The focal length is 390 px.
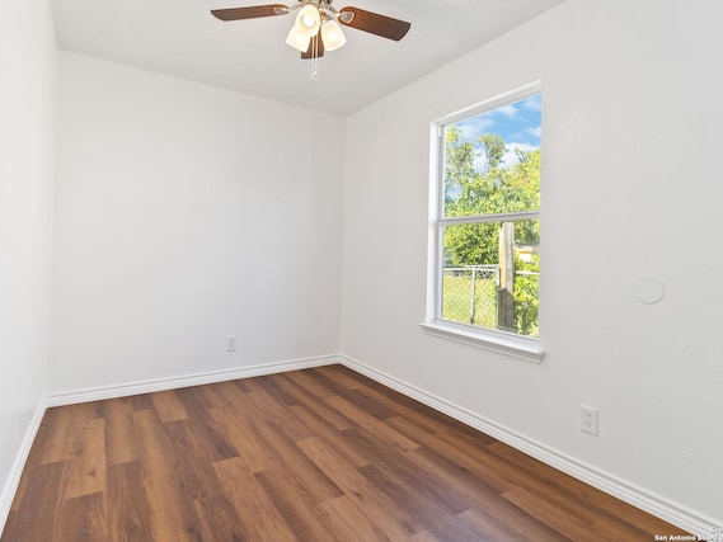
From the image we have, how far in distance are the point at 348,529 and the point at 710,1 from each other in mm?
2657

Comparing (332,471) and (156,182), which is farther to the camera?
(156,182)

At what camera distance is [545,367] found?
2.23 metres

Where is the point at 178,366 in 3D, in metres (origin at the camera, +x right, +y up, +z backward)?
(-1.53, -0.80, -3.27)

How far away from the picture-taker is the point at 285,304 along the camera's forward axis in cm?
378

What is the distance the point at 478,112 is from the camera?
9.04ft

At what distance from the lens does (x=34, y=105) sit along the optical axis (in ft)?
6.62

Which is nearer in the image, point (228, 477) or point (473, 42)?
point (228, 477)

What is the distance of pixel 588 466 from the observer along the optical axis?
6.61 feet

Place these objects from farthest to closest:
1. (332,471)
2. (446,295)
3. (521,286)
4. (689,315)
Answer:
(446,295), (521,286), (332,471), (689,315)

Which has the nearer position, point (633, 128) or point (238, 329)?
point (633, 128)

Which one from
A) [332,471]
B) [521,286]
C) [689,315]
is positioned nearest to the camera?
[689,315]

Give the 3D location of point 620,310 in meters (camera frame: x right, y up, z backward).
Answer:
(1.26, -0.19, -1.93)

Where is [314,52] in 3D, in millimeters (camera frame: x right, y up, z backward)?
(-289, 1337, -2405)

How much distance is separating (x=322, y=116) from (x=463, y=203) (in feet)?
6.13

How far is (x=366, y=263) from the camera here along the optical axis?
377 cm

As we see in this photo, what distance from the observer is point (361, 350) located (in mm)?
3813

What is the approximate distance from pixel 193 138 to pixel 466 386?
2916mm

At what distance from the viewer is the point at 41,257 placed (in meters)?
2.42

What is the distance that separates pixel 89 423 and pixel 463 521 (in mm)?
2378

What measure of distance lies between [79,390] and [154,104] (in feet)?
7.45

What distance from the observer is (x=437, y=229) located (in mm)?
3103

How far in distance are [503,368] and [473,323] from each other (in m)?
0.45
